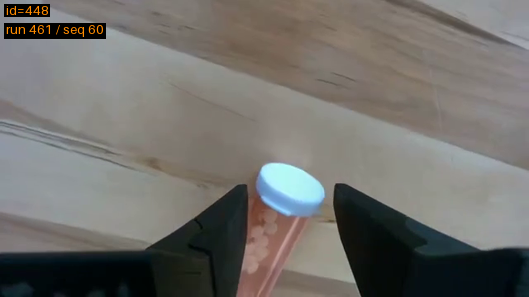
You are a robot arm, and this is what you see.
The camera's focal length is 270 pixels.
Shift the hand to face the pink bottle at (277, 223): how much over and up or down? Left 7 millimeters and down 16 millimeters
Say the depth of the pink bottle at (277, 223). Approximately 117 millimeters
